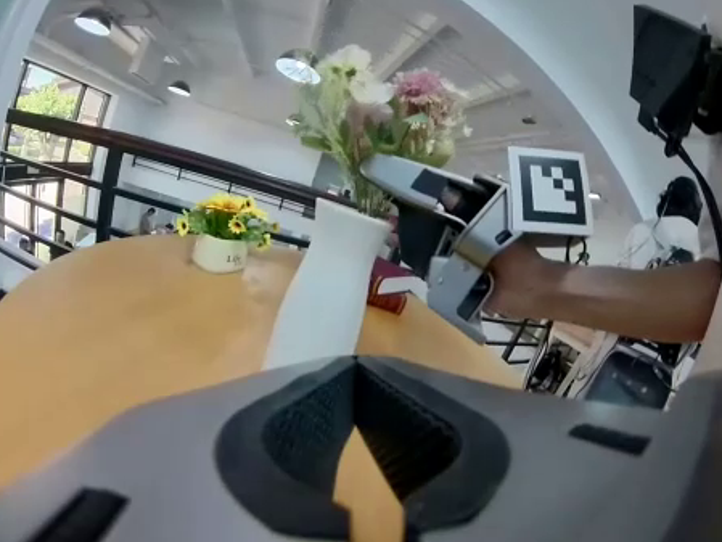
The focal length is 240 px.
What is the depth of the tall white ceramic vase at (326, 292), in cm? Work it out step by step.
Actual size: about 7.4 cm
Endpoints: (291, 283), (365, 304)
Apparent size = sqrt((365 - 291)^2 + (304 - 283)^2) = 77 px
Depth = focal length * actual size / apparent size = 240 * 7.4 / 77 = 23.1 cm
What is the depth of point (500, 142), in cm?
413.2
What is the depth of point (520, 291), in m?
0.181
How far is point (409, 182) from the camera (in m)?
0.208
